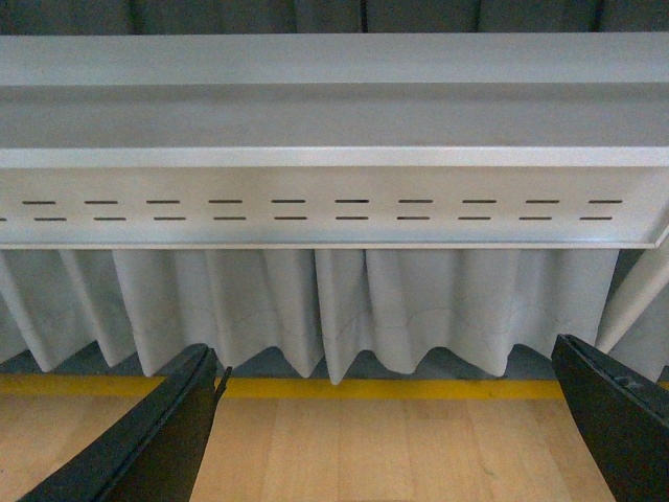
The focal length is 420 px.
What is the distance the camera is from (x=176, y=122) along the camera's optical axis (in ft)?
1.667

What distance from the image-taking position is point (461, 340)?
737 millimetres

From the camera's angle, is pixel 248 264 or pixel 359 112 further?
pixel 248 264

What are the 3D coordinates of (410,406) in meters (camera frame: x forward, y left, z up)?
(0.783, -0.142, -0.283)

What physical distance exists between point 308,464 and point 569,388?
0.673 metres

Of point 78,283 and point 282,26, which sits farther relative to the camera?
point 78,283

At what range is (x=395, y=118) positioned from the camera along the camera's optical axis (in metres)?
0.499

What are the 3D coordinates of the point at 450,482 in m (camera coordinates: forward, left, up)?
(0.653, -0.181, -0.358)

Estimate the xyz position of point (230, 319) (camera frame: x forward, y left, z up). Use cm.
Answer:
(70.6, 17.8, -10.8)

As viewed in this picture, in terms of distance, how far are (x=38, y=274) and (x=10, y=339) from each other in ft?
0.571

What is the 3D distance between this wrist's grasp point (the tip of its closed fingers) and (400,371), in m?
0.686

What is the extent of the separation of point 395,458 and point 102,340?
1.794ft

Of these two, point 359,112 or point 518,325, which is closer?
point 359,112

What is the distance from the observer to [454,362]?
0.810 metres

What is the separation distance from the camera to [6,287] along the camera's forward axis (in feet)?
2.141

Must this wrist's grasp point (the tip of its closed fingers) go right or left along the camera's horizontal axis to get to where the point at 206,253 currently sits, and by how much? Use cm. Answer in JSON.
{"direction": "left", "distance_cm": 19.8}

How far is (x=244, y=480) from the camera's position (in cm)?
66.0

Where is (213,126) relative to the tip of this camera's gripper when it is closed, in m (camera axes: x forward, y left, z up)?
(0.398, 0.154, 0.179)

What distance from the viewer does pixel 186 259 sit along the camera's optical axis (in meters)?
0.687

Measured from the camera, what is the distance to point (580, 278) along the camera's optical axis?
2.126 feet

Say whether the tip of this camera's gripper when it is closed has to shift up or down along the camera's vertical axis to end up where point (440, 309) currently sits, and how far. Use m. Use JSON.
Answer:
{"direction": "down", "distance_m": 0.072}

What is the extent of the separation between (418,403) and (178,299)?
483 millimetres

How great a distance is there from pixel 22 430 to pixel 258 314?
0.480m

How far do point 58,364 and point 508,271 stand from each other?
0.804 m

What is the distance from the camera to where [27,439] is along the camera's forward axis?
28.82 inches
